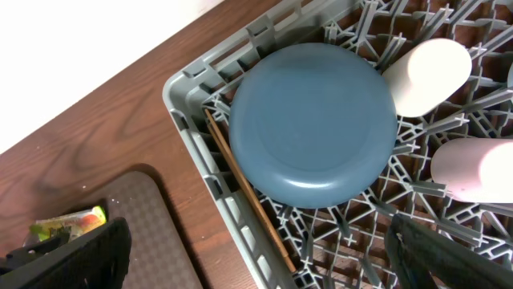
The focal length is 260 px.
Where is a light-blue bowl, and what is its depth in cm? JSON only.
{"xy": [314, 120], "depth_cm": 27.1}
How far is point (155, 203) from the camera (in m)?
0.422
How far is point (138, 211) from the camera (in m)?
0.428
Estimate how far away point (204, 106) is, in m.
0.403
